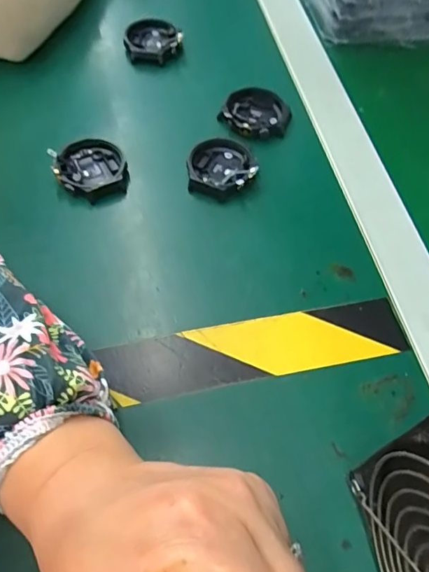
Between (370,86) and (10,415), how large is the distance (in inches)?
19.48

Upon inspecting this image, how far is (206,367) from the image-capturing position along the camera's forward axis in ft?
0.88

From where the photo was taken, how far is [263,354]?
0.28 m

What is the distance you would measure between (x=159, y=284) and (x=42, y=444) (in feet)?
0.47

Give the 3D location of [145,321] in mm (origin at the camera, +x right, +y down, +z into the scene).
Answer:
(-42, 23, 286)

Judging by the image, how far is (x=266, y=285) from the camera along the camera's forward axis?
30.3 centimetres

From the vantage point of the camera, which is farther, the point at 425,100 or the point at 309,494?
the point at 425,100

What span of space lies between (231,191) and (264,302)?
3.72 inches

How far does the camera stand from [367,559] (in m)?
0.21

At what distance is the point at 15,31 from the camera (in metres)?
0.47

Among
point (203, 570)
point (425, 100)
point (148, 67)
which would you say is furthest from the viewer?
point (425, 100)

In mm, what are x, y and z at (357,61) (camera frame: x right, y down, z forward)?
(148, -228, 496)

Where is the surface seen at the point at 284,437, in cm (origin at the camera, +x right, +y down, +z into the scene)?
(3.9, 8.4, 24.7)

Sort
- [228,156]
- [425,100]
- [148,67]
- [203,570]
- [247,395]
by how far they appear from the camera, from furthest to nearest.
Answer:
[425,100] > [148,67] > [228,156] > [247,395] > [203,570]

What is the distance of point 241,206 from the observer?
341 mm

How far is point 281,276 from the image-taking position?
307mm

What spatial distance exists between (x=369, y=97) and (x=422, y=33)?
2.84 inches

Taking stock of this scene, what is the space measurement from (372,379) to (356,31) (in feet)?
1.17

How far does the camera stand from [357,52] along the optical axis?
19.24 inches

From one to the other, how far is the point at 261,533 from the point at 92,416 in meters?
0.10

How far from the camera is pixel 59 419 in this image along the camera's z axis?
183 mm

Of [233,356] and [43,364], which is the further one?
[233,356]

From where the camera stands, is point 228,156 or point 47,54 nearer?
point 228,156
